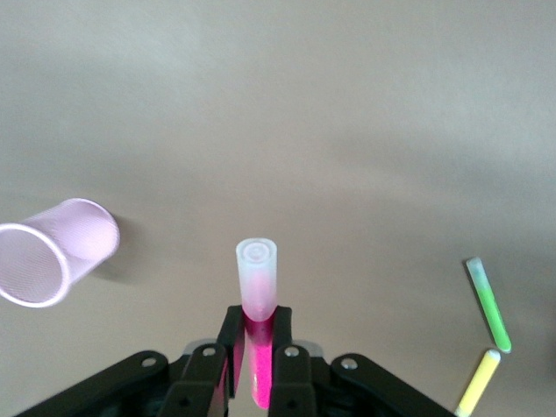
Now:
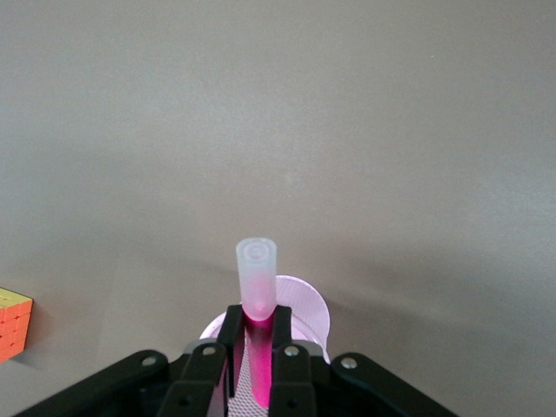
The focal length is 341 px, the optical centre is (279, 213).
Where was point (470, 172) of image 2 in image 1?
[189, 109]
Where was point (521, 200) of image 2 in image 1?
[227, 128]
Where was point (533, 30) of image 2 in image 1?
out of view
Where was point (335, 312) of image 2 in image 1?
[119, 221]
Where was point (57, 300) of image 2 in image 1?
out of view
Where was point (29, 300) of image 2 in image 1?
out of view
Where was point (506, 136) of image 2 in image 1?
[210, 78]
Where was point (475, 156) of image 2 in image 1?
[191, 96]
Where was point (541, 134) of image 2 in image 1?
[233, 75]
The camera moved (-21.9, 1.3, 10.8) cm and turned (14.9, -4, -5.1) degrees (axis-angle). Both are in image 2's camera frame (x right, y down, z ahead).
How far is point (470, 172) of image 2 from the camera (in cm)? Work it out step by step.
Same point in image 1: (189, 109)
Lens distortion: small
Corrected for the turn = (189, 109) rotated by (-14.9, 4, 5.1) degrees = (223, 195)
Parallax in x = 223 - 470 = -247 px
Pixels from centre = 223 - 279 = -56 px
Depth = (focal length * move right - pixels from centre * move ahead) / parallax = (341 * (-21.9) - (-56) * 10.8) / (-247) = (-7467.9 - (-604.8)) / (-247) = -6863.1 / (-247) = 27.8 cm
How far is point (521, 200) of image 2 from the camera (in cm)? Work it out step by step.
Same point in image 1: (227, 128)
Lens distortion: small
Corrected for the turn = (227, 128) rotated by (-14.9, 4, 5.1) degrees = (256, 216)
Parallax in x = 256 - 521 = -265 px
Pixels from centre = 256 - 279 = -23 px
Depth = (focal length * move right - pixels from centre * move ahead) / parallax = (341 * (-21.9) - (-23) * 10.8) / (-265) = (-7467.9 - (-248.4)) / (-265) = -7219.5 / (-265) = 27.2 cm
